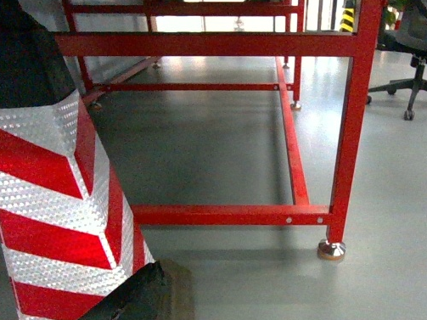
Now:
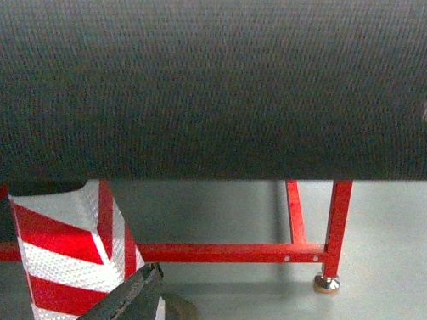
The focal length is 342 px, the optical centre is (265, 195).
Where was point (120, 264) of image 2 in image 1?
[102, 204]
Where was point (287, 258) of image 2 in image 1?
[289, 220]
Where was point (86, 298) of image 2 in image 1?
[63, 239]
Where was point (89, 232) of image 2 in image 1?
[65, 157]
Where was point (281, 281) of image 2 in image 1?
[283, 246]
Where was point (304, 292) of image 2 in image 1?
[307, 258]
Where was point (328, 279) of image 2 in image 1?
[333, 245]
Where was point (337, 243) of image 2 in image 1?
[342, 205]
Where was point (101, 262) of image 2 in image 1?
[79, 196]
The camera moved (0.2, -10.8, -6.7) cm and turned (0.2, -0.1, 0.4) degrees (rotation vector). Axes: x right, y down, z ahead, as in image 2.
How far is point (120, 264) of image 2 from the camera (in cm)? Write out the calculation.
In image 1: (102, 204)
Lens distortion: small
With the camera's turn undone = (102, 204) rotated by (-0.2, 0.1, -0.4) degrees = (103, 206)
Disparity in y = 206 − 264 = -58 px
Pixels from centre = 206 − 195 = 11 px
Depth = (focal length × move down − pixels from centre × move ahead) ÷ disparity = (342 × (-10.8) − 11 × (-6.7)) ÷ (-58) = (-3693.6 − (-73.7)) ÷ (-58) = -3619.9 ÷ (-58) = 62.4 cm
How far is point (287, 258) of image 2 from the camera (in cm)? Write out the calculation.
In image 1: (289, 220)
Lens distortion: small
With the camera's turn undone = (289, 220) rotated by (-0.2, 0.1, -0.4) degrees = (290, 221)
Disparity in y = 221 − 258 = -37 px
Pixels from centre = 221 − 195 = 26 px
Depth = (focal length × move down − pixels from centre × move ahead) ÷ disparity = (342 × (-10.8) − 26 × (-6.7)) ÷ (-37) = (-3693.6 − (-174.2)) ÷ (-37) = -3519.4 ÷ (-37) = 95.1 cm
